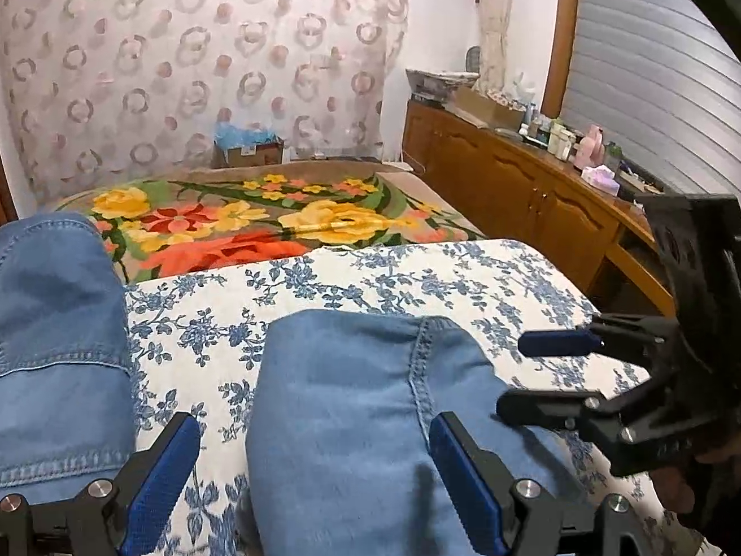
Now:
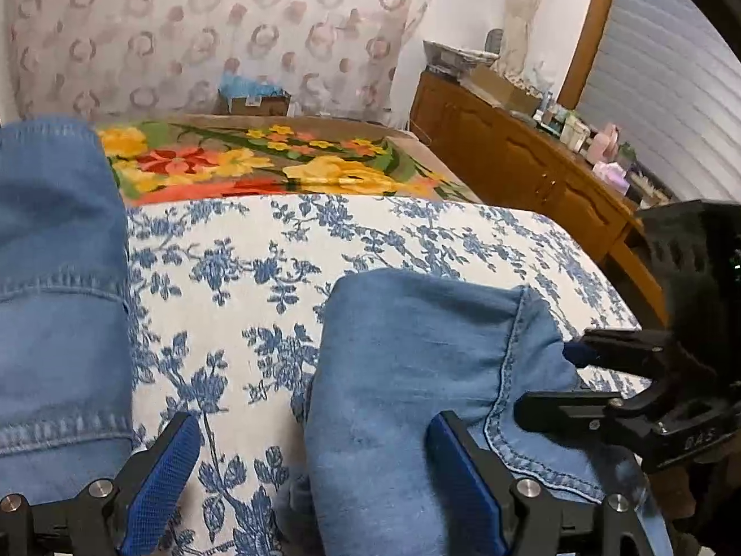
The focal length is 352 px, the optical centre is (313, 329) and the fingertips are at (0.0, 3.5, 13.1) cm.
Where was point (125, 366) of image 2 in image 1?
[129, 418]
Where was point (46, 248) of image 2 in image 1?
[60, 328]
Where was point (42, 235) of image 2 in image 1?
[56, 317]
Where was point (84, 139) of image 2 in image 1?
[84, 232]
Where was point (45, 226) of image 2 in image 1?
[58, 310]
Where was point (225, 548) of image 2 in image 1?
[202, 549]
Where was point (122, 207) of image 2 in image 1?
[122, 284]
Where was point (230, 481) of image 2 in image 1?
[207, 500]
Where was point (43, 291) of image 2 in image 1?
[63, 364]
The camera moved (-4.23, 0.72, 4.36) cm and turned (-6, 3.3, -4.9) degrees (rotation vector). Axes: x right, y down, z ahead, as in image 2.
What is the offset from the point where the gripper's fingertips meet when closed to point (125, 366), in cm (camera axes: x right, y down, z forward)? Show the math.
Same point in image 1: (129, 418)
Lens distortion: too large to triangulate
Depth ≈ 14.1 cm
Right of the camera ≈ -8.4 cm
Down from the camera ≈ 1.7 cm
Offset = (right, down, depth) − fingertips = (-8.4, 1.7, 14.1) − (0.0, 3.5, 13.1) = (-8.4, -1.8, 1.0) cm
Between the fingers? no
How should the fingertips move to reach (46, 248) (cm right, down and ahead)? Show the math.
Same point in image 1: (60, 328)
Lens distortion: too large to triangulate
Depth ≈ 14.3 cm
Right of the camera ≈ -14.3 cm
Down from the camera ≈ -4.3 cm
Offset = (right, down, depth) − fingertips = (-14.3, -4.3, 14.3) − (0.0, 3.5, 13.1) = (-14.3, -7.8, 1.2) cm
Between the fingers? no
